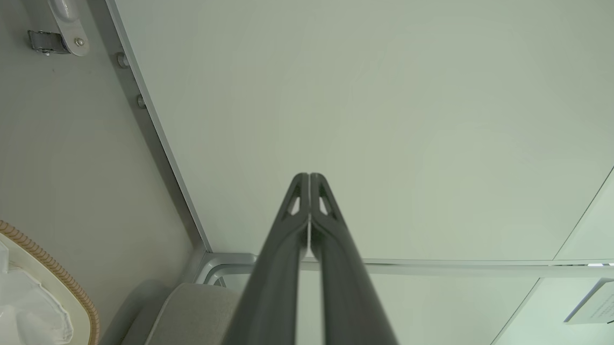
| point x=244, y=87 depth | 572mm |
| point x=43, y=311 depth estimate | 356mm |
| point x=554, y=211 distance to camera | 696mm |
| viewer distance to point x=145, y=217 | 706mm |
| point x=515, y=325 distance to camera | 1032mm |
